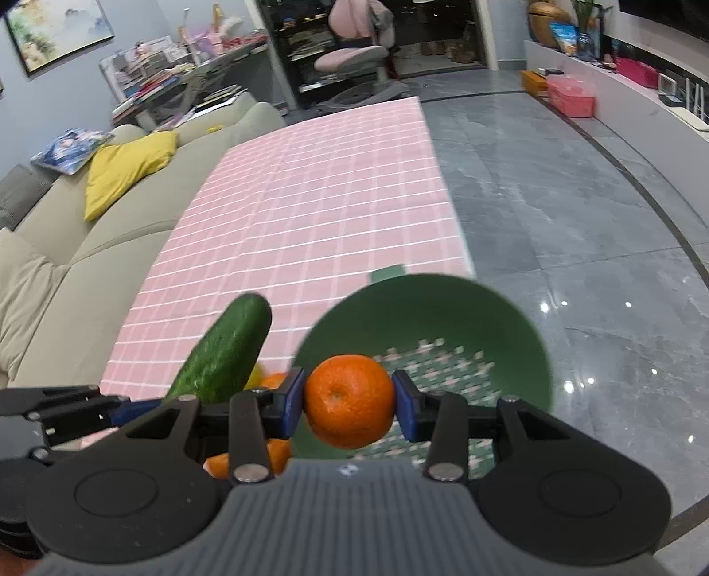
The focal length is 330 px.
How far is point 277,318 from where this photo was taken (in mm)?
411

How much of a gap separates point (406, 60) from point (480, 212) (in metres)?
2.969

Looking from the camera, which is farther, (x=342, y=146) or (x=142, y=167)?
(x=142, y=167)

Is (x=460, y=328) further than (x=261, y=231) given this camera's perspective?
No

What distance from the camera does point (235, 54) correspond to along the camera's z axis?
1.623m

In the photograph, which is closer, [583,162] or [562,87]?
[583,162]

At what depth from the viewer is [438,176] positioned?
1.683 feet

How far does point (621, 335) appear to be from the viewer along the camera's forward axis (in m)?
0.626

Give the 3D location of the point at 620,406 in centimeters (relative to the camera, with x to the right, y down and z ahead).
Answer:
(60.6, 24.6, 53.2)

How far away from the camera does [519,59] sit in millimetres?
1989

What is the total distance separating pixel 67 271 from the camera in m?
0.818

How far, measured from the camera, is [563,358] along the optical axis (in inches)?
25.95

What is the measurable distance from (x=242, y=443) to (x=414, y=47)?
424.2 cm

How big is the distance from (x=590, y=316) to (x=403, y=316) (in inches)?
27.14

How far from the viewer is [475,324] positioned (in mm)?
277

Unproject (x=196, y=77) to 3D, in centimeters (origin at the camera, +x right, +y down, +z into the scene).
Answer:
(-87.2, -123.7, 139.8)

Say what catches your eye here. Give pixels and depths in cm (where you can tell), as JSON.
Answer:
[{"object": "pink desk chair", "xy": [354, 53], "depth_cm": 162.4}, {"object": "framed painting", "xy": [58, 31]}, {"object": "beige sofa", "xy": [66, 247]}, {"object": "yellow cushion", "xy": [129, 170], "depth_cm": 104.7}, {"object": "orange", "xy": [349, 401], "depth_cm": 11.1}, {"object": "glossy tiled floor", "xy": [576, 221], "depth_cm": 89.2}]

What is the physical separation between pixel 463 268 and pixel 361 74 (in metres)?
2.445
